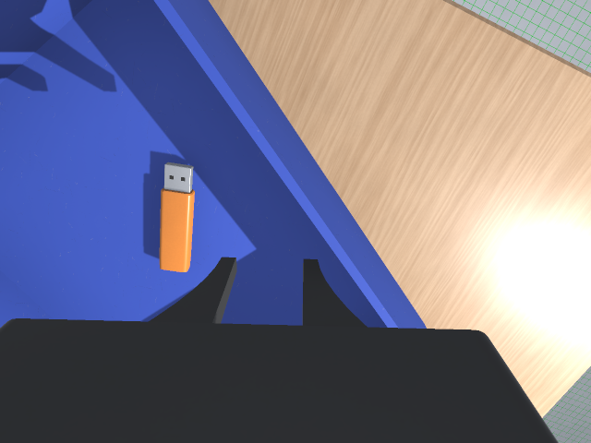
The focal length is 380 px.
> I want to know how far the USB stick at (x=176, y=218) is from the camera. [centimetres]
18.1 cm
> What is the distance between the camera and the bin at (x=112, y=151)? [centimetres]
17.8 cm
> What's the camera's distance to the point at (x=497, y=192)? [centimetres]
18.7 cm
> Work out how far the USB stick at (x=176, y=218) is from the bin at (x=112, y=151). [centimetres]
4.3 cm
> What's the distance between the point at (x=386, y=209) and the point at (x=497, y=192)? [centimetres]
5.4 cm
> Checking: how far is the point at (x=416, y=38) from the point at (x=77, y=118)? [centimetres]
15.4 cm
